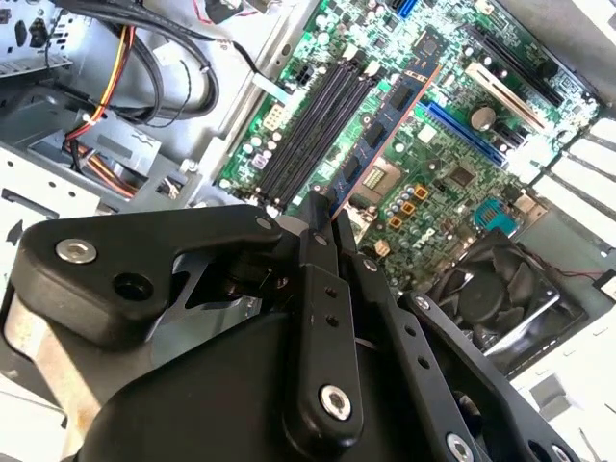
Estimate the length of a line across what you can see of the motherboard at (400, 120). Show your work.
Real span ≈ 24.0 cm
Edges: (292, 57), (525, 193)
Span in the image = √((525 − 292)² + (193 − 57)²) = 270 px
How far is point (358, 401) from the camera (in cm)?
6.5
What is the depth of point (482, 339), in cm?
27.7
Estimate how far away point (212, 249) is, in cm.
9.2
